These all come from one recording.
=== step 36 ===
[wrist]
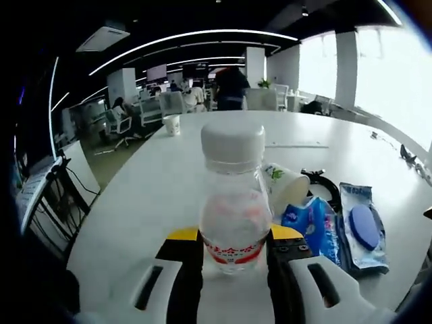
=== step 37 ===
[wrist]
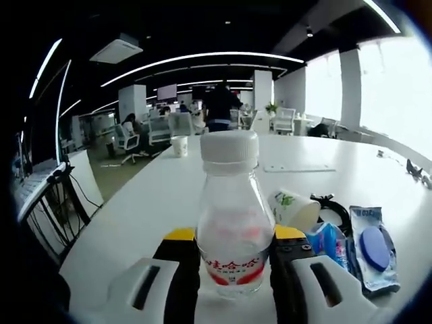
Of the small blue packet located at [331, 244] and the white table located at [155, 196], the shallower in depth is the small blue packet.
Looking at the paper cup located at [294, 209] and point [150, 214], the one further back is point [150, 214].
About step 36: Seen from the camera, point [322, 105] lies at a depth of 2.09 metres.
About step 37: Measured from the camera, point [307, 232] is 0.19 metres away.
